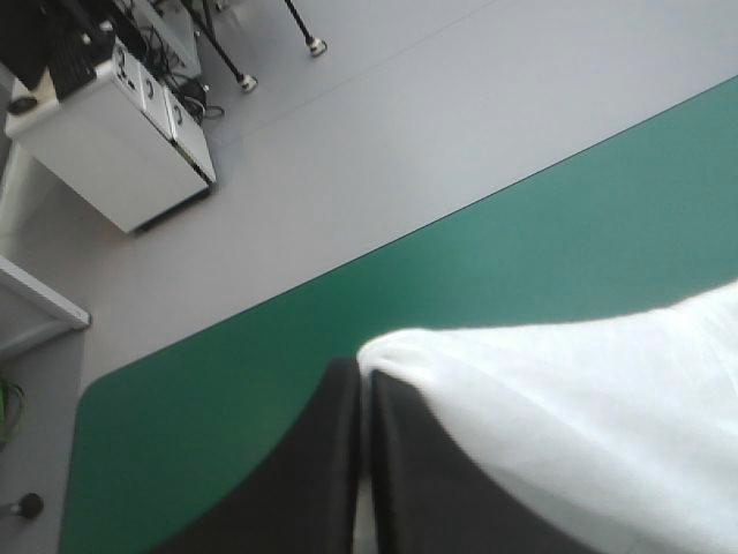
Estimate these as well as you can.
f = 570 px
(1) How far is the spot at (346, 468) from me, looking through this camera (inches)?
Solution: Its depth is about 3.1 in.
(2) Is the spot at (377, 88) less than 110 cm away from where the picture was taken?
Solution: no
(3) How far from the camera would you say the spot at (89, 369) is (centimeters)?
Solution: It's roughly 208.4 cm from the lens.
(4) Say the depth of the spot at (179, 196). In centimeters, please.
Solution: It's about 228.4 cm away.
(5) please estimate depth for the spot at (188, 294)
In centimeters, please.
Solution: Approximately 208.5 cm.
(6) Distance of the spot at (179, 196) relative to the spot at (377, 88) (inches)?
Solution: Looks like 36.2 in.
